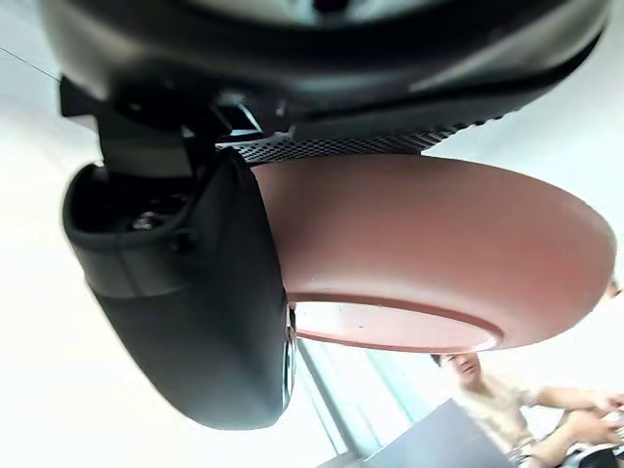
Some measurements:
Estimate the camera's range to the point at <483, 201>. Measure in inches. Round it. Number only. 3
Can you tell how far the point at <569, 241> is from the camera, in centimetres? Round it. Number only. 8
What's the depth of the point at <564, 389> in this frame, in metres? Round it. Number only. 1.09
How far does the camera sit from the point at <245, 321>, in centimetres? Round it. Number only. 6
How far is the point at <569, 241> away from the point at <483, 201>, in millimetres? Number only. 30
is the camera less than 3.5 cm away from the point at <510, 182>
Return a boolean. False
